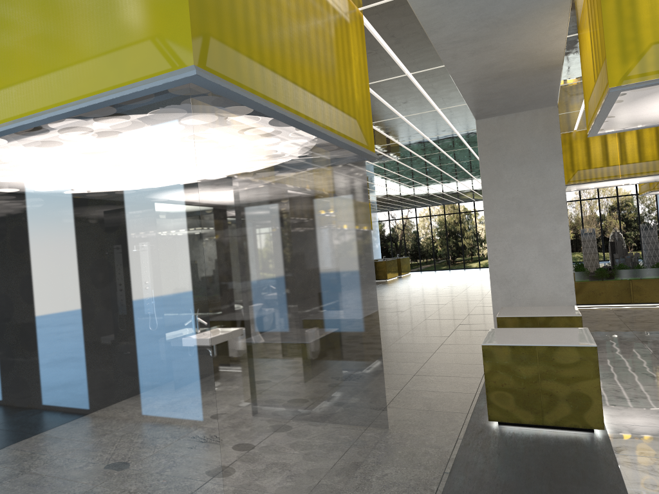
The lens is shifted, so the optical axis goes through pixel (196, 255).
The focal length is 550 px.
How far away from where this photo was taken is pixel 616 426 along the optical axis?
7.17 metres

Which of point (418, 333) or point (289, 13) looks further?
point (418, 333)

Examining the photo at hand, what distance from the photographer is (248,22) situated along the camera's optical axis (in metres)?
4.57

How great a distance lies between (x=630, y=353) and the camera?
1126 cm

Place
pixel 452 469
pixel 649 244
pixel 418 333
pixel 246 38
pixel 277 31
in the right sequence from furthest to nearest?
pixel 649 244 > pixel 418 333 > pixel 452 469 > pixel 277 31 > pixel 246 38

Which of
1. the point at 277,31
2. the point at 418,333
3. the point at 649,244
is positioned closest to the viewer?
the point at 277,31

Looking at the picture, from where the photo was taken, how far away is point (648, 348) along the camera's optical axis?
1160 centimetres

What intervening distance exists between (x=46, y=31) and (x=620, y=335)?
14861 mm

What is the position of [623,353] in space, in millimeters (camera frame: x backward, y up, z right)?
(-11312, -2021, 8792)

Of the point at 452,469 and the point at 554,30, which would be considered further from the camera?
the point at 554,30

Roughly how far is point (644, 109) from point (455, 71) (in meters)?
2.63

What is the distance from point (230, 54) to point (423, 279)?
38.8m

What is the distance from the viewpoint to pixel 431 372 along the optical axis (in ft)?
36.0

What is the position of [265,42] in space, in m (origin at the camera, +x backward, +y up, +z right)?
(-4.84, 1.88, 0.62)

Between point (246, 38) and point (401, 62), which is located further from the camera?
point (401, 62)

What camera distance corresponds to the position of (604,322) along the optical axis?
15.2m

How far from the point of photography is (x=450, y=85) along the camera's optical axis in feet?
38.3

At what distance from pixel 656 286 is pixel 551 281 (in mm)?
8757

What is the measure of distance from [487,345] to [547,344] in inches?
27.5

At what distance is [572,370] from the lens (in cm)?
698

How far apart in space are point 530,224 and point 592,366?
6395 millimetres

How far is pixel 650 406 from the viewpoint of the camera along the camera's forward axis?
7.88 metres

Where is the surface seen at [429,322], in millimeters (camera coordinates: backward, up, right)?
(-17892, -2191, 7599)
